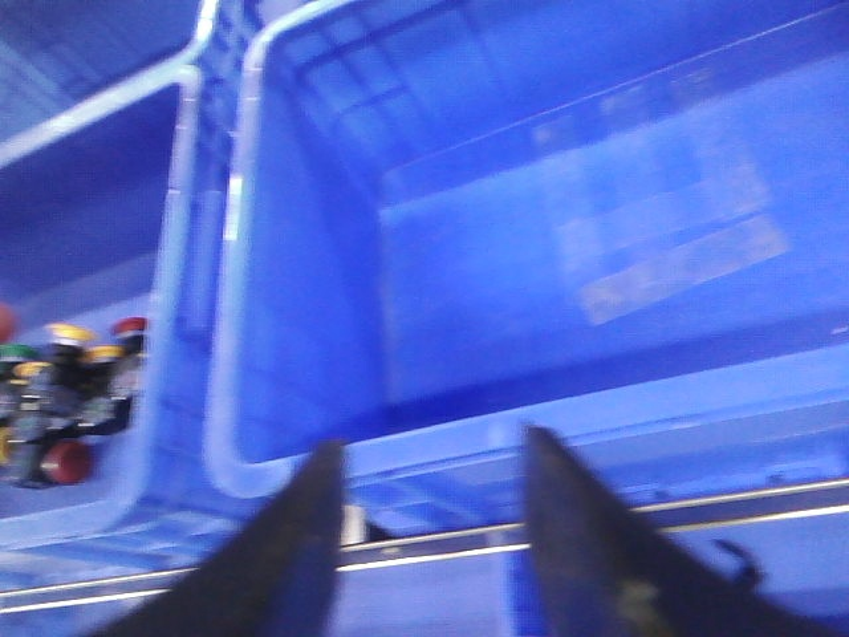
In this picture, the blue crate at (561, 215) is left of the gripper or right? Right.
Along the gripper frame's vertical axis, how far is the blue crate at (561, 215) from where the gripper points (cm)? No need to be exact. 4 cm down.
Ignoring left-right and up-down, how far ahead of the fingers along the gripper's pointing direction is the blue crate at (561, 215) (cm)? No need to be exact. Approximately 37 cm.
